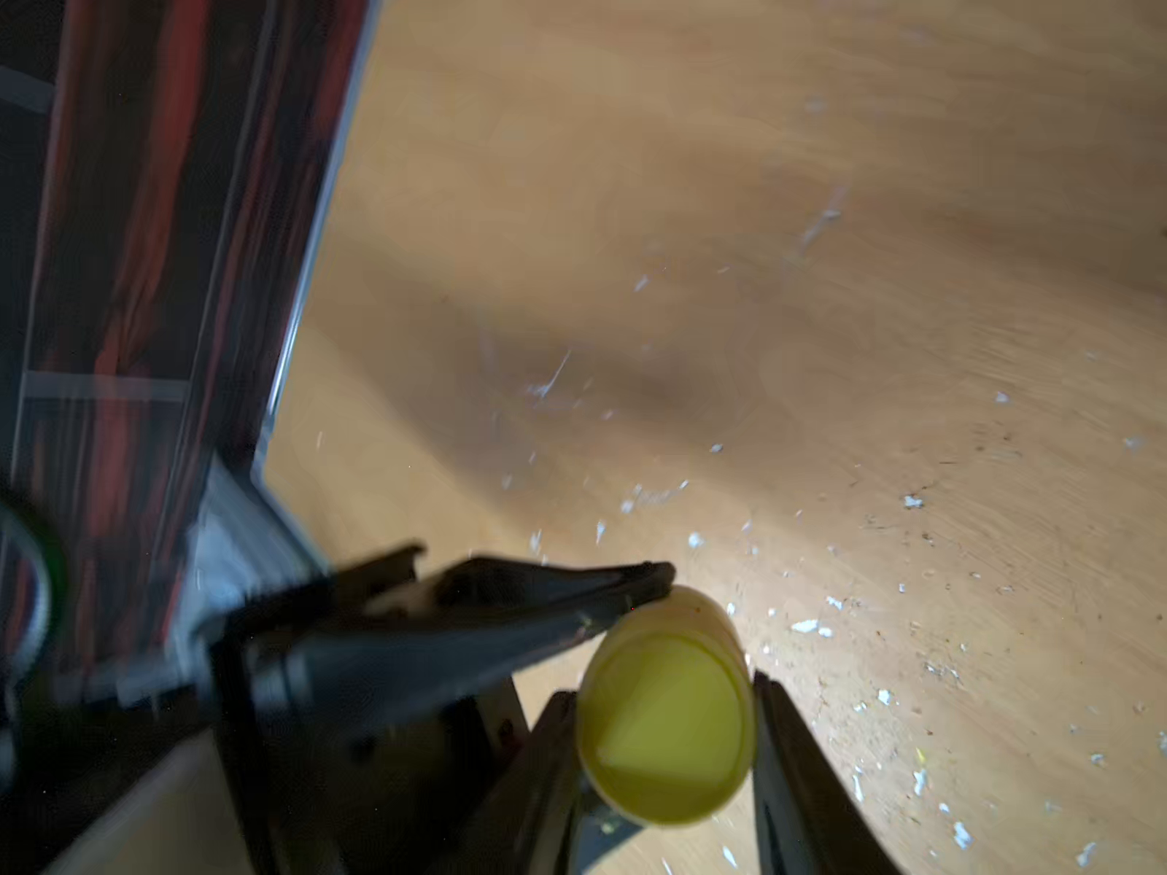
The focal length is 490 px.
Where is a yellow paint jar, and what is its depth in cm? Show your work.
Position in the image: (668, 724)
Edges: (576, 724), (752, 692)
Apparent span = √((752 − 576)² + (724 − 692)²) = 179 px
True span ≈ 3.1 cm
Depth = focal length × true span ÷ apparent span = 490 × 3.1 ÷ 179 = 8.5 cm
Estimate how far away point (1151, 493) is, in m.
0.193
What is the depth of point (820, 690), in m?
0.254
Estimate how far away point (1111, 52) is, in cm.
19.8
